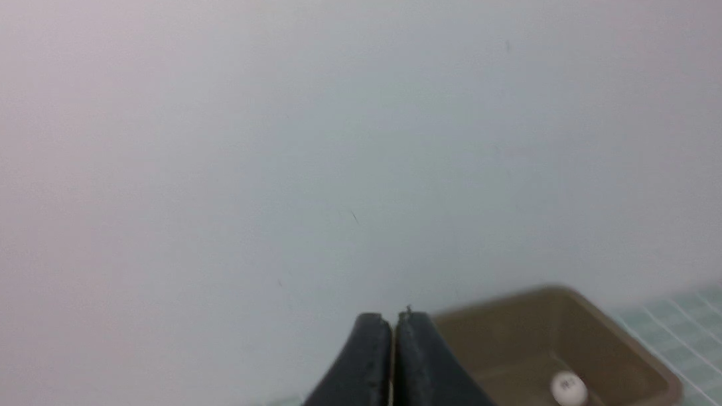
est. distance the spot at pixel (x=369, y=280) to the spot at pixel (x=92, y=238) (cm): 31.7
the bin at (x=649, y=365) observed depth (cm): 65.4
